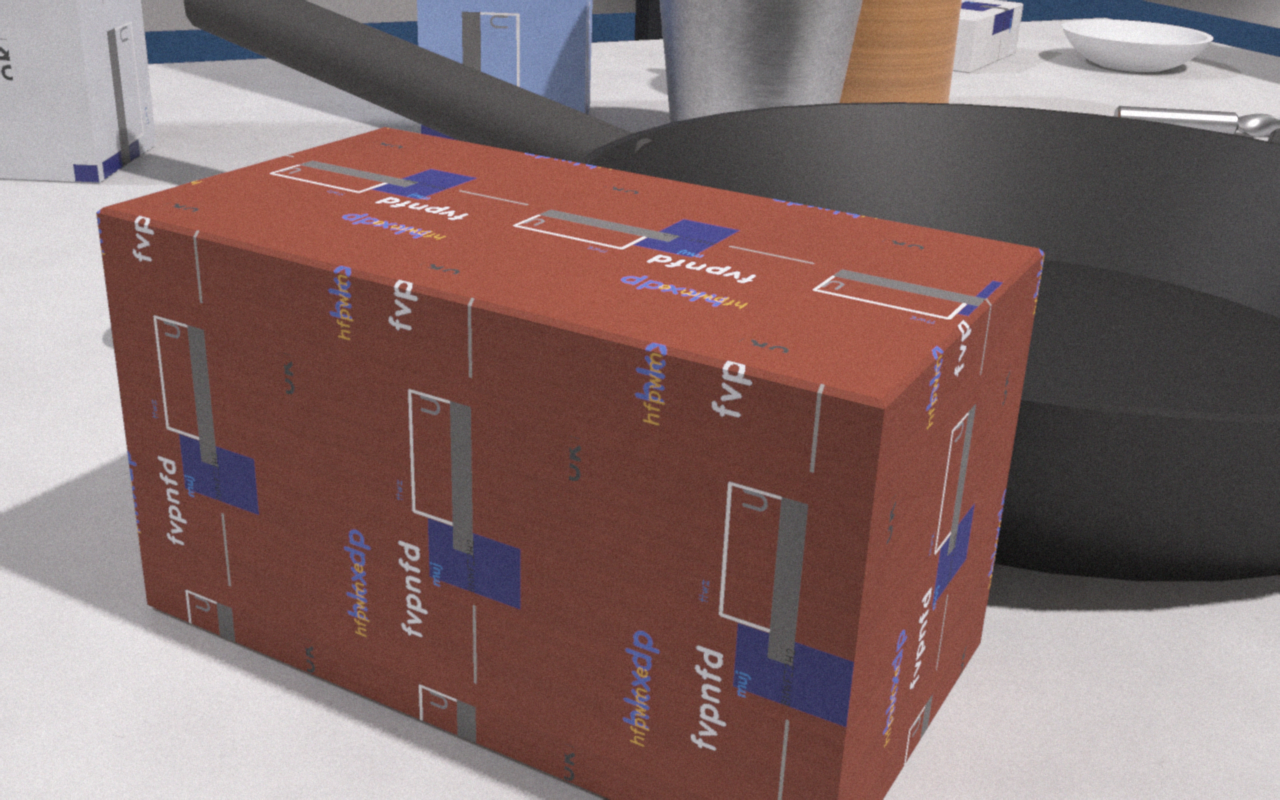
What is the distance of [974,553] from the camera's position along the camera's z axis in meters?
0.219

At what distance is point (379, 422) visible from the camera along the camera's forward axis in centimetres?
19.8

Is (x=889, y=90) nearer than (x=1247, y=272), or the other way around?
(x=1247, y=272)

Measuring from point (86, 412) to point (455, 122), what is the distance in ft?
0.472

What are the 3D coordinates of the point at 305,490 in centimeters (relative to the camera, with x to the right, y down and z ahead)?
(-5.1, 1.4, 21.1)

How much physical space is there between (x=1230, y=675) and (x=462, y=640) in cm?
13.2

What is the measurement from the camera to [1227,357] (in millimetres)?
361

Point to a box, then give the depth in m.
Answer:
[575, 454], 0.182 m

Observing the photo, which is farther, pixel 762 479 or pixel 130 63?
pixel 130 63

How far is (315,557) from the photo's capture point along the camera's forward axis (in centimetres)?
21.6

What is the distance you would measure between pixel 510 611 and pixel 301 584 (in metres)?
0.041

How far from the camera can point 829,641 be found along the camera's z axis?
6.76 inches

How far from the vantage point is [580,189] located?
9.15 inches

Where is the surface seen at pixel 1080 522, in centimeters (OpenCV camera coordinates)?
(8.0, 2.2, 25.1)

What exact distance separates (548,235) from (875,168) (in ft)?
0.809

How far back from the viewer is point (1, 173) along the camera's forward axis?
18.98 inches

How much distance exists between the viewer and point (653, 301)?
7.24 inches

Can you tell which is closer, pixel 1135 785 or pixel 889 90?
pixel 1135 785
